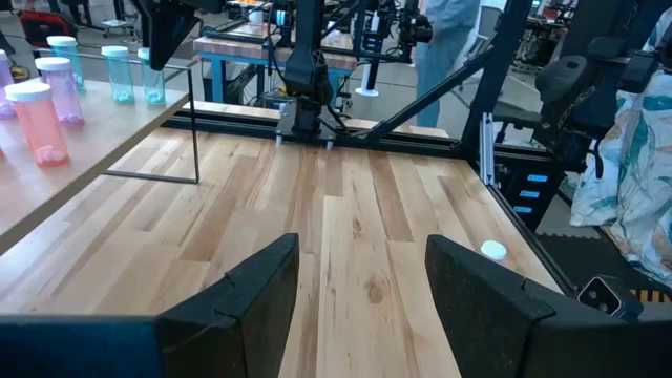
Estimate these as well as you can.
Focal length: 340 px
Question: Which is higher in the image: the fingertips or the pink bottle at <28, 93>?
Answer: In the image, the pink bottle at <28, 93> appears higher than the fingertips.

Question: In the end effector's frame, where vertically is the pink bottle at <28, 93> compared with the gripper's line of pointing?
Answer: The vertical component of the pink bottle at <28, 93>'s offset from the gripper axis, in the wrist image, is 3.8 centimeters up.

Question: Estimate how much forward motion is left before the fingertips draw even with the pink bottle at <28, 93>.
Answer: The along-axis distance from the fingertips to the pink bottle at <28, 93> works out to 16.6 centimeters.

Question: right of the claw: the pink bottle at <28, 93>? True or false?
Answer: false

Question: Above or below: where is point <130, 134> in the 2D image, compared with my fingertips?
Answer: Point <130, 134> appears above the fingertips in the 2D image.

